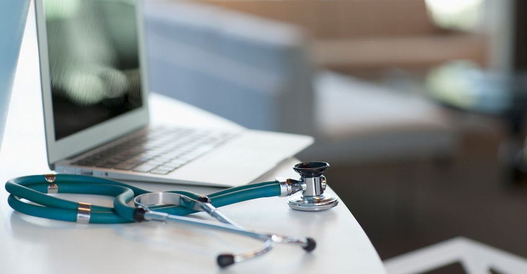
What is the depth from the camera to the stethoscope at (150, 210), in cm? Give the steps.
Edge pixels: (14, 210), (332, 195)
Real size across the view ≈ 29.2 cm
Size in pixels = √((332 − 14)² + (210 − 195)²) = 318 px
Focal length ≈ 1280 px
Distance = focal length × real size ÷ size in pixels = 1280 × 29.2 ÷ 318 = 117.5 cm
